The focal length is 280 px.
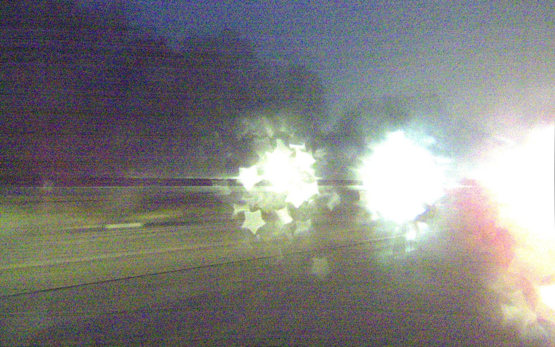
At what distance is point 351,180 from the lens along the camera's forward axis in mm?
16345

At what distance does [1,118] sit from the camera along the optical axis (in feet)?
74.7

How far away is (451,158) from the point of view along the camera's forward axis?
113 feet

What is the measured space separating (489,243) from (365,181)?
10.3 meters

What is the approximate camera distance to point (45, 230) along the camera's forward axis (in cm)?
716

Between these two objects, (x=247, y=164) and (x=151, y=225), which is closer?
(x=151, y=225)

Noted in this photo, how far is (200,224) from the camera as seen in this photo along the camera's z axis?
8954mm

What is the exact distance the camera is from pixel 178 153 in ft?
113

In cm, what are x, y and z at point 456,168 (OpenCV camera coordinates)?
(2131, -85, 3429)

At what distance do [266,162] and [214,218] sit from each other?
126 ft

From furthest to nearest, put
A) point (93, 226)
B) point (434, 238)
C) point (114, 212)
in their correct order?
point (114, 212) > point (93, 226) > point (434, 238)

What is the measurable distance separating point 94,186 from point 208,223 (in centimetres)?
480

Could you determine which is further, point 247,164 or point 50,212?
point 247,164

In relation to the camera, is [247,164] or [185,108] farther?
[247,164]

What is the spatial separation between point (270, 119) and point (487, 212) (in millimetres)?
13296

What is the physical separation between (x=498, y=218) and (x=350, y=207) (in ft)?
17.9

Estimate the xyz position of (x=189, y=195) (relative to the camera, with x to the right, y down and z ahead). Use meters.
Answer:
(-3.02, 0.63, 9.54)

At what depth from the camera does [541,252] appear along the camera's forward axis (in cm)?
576

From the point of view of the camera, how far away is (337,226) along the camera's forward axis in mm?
8258

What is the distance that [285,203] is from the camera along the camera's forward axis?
449 inches

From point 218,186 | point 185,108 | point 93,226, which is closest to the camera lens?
point 93,226

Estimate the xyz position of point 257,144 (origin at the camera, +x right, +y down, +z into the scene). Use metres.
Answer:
(-3.75, -5.02, 47.62)

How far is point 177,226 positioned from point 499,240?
8.50 metres
